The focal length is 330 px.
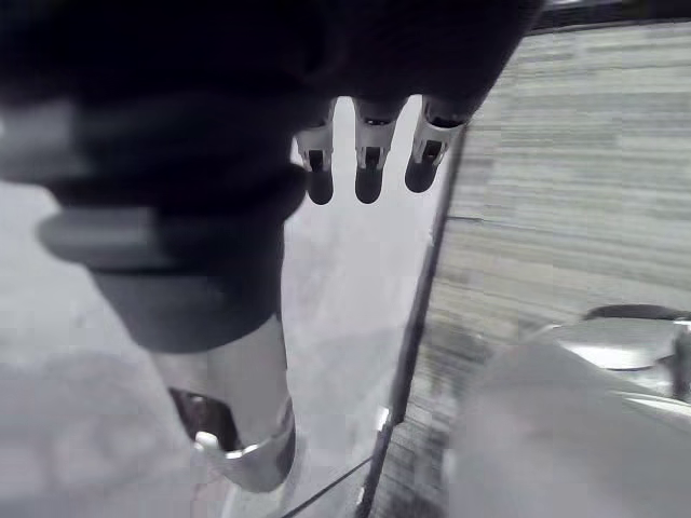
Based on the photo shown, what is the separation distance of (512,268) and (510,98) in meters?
0.334

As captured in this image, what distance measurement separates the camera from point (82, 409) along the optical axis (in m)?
0.198

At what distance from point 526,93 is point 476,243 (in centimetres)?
30.1

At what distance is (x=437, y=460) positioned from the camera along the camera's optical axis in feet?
1.947

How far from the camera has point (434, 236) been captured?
2.181 ft

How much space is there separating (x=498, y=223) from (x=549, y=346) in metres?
0.463

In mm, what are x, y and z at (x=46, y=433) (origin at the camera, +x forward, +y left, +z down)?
(184, 165, 92)

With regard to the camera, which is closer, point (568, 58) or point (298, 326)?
point (298, 326)

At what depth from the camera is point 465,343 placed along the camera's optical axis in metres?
0.602

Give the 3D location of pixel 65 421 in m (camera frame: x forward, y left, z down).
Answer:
(0.191, 0.160, 0.089)

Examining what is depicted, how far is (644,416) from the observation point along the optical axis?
138 millimetres

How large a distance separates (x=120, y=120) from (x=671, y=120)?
0.753 meters

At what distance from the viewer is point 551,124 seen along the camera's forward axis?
58.6cm

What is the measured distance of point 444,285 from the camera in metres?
0.639

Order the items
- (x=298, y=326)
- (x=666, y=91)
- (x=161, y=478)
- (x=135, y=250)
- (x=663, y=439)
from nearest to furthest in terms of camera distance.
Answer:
1. (x=135, y=250)
2. (x=663, y=439)
3. (x=161, y=478)
4. (x=298, y=326)
5. (x=666, y=91)

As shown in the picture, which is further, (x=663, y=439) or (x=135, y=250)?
(x=663, y=439)

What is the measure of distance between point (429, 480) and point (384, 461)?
0.088 m

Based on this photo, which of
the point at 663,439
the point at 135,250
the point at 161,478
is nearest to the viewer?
the point at 135,250

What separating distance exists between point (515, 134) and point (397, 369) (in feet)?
1.676

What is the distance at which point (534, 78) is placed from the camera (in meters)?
0.612

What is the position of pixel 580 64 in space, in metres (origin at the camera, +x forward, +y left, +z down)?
(0.574, -0.439, -0.373)

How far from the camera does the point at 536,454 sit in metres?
0.140

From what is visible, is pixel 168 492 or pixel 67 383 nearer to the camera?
pixel 67 383
